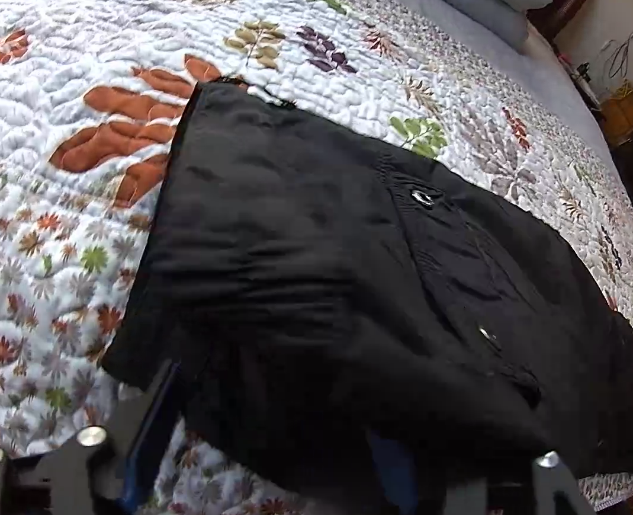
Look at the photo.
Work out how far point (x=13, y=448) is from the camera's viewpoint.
Around 10.4cm.
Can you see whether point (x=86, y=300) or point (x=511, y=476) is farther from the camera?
Point (x=86, y=300).
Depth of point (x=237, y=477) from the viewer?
Around 14.8cm.
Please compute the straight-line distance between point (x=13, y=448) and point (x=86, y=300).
Around 8.2cm.
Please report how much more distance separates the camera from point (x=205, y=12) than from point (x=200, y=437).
Around 13.4cm.
